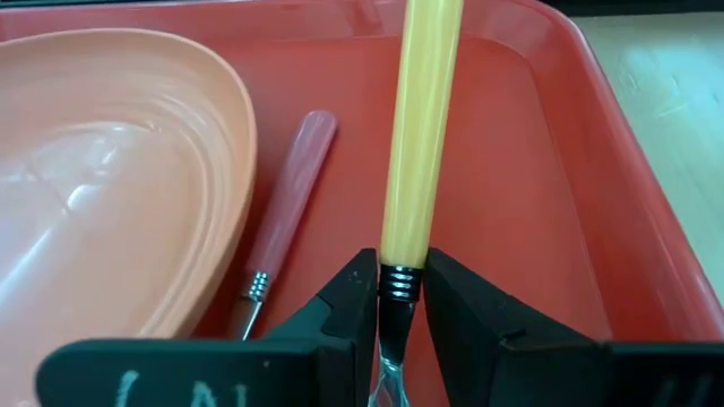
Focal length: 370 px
Question: What depth would a depth sensor at the camera report for point <342, 153>, in centimeters? Roughly is fine. Return JSON.
Answer: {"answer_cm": 17}

Question: What depth would a depth sensor at the camera report for point <146, 89>, in centimeters? Roughly is fine. Return JSON.
Answer: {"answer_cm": 19}

Question: What depth would a depth sensor at the camera report for point <131, 372>, in centimeters? Roughly is fine. Return JSON.
Answer: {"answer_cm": 4}

Question: What depth would a depth sensor at the camera report for point <41, 277>, in centimeters? Roughly is fine. Return JSON.
Answer: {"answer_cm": 14}

